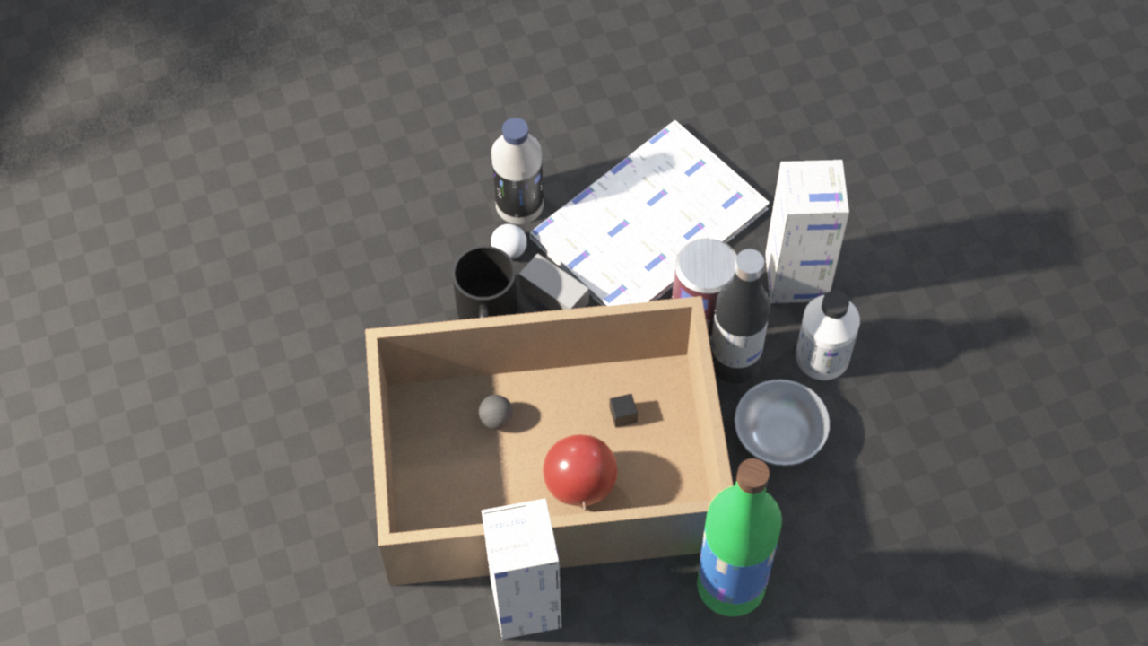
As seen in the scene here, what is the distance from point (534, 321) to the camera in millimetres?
2024

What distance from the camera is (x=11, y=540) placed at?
203.0 cm

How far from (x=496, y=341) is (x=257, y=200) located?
40.1 cm

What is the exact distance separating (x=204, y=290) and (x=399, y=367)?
0.281m

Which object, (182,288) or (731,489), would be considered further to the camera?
(182,288)

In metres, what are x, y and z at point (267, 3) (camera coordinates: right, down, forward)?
(-0.407, -0.425, 2.396)

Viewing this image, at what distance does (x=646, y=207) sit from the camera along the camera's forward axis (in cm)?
222.0

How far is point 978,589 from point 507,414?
0.562 m

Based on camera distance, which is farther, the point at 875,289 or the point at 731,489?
the point at 875,289

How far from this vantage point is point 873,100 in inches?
91.09

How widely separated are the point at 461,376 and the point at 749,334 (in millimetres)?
348

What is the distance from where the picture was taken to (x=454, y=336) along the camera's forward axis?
2.033m

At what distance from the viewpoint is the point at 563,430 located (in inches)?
82.23

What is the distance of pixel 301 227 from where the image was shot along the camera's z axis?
2.227 metres

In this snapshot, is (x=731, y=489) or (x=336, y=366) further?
(x=336, y=366)

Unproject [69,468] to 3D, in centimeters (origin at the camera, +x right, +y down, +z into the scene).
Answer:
(-58.0, 16.7, 207.2)

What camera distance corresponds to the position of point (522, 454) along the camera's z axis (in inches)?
81.66
